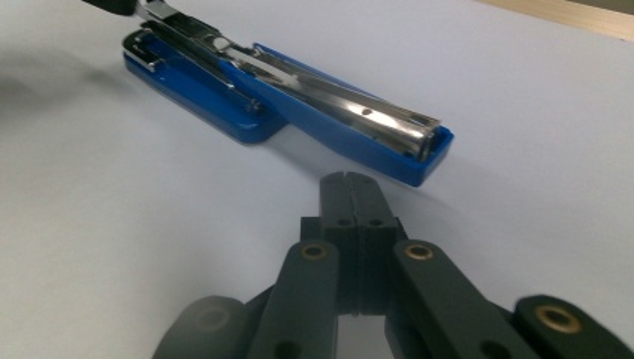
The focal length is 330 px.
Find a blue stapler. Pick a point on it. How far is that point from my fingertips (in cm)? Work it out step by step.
Where the fingertips would meet: at (342, 198), depth: about 11.2 cm
Blue stapler: at (250, 89), depth: about 15.8 cm
Forward = object depth - fingertip depth = 15.8 - 11.2 = 4.6 cm
Right of the fingertips: about -4.1 cm
Down from the fingertips: about -5.0 cm
Distance = sqrt(forward^2 + right^2 + down^2) = sqrt(4.6^2 + (-4.1)^2 + (-5.0)^2) = 7.9 cm
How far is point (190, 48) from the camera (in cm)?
18.2
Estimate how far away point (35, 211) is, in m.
0.15
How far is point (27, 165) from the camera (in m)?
0.17
